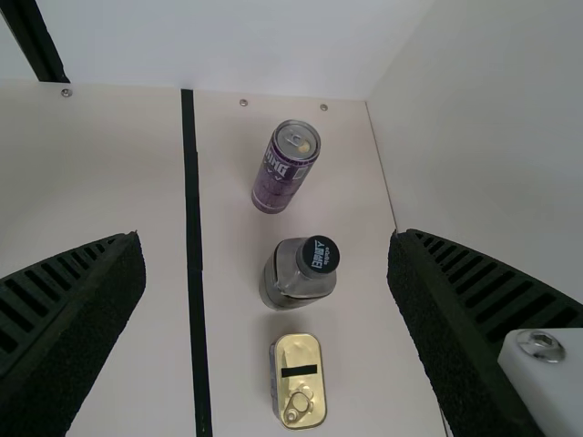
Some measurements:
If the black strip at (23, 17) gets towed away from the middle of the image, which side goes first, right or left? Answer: left
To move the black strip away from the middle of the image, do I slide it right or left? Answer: left
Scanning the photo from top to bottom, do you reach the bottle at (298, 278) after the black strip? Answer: yes
